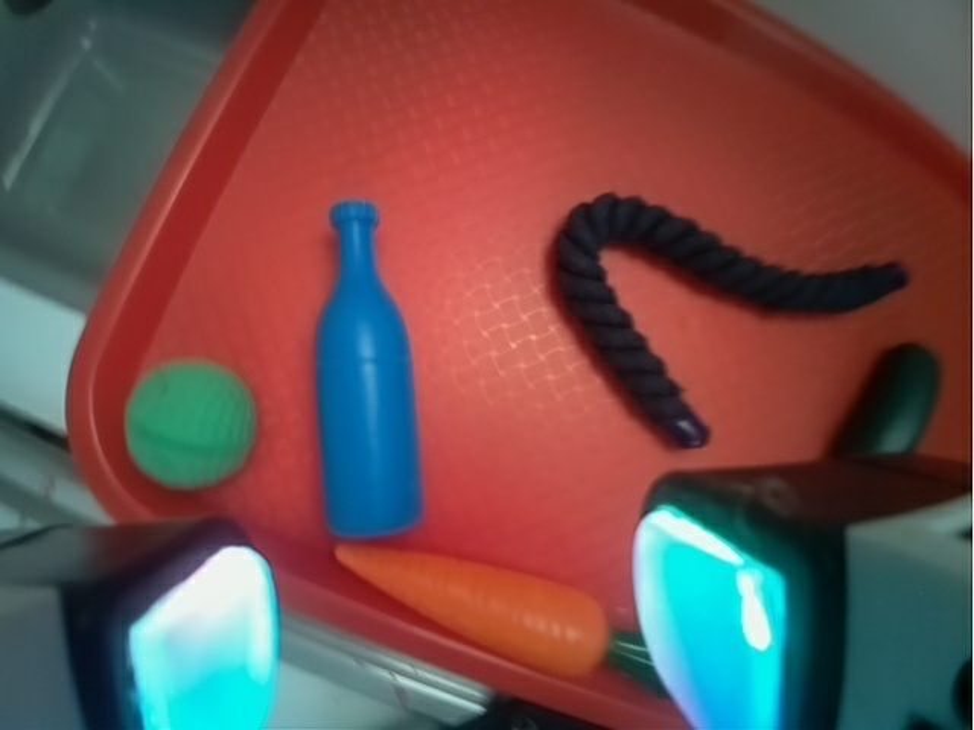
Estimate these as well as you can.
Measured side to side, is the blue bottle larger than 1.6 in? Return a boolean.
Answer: False
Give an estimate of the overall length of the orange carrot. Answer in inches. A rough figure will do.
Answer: Roughly 4 in
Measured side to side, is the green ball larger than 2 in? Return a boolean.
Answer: False
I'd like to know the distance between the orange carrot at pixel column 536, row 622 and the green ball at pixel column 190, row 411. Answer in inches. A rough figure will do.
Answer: Roughly 5 in
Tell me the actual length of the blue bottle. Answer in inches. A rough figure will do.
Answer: Roughly 4 in
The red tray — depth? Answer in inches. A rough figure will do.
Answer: Roughly 7 in
